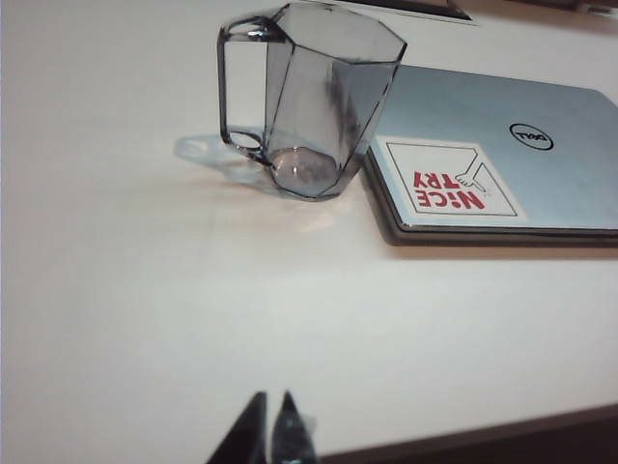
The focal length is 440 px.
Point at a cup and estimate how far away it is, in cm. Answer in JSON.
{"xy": [333, 58], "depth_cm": 22.4}
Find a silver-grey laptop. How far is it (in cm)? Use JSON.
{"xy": [479, 159], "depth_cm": 34.5}
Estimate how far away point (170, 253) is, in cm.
24.5
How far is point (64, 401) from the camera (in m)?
0.182
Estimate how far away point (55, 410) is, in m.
0.179
